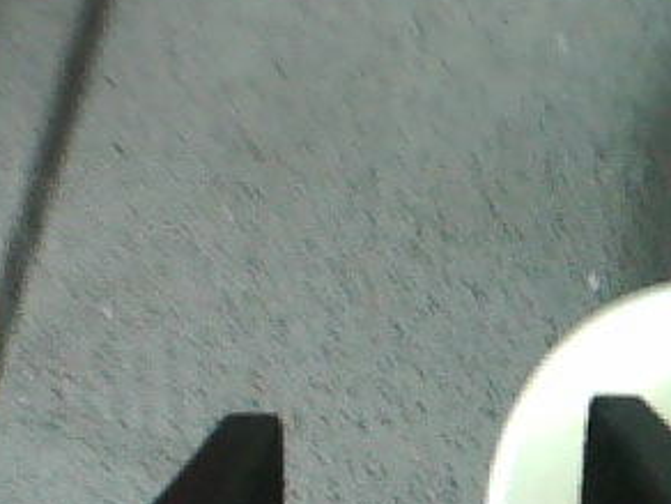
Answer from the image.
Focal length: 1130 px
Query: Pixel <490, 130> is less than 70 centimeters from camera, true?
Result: Yep
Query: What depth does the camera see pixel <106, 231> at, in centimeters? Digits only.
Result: 40.4
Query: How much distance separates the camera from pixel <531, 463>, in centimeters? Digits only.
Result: 20.8
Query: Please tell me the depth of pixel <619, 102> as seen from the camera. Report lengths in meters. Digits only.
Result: 0.354
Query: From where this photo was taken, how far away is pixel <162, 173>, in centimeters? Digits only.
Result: 40.4
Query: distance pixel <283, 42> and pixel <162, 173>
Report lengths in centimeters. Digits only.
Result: 6.3
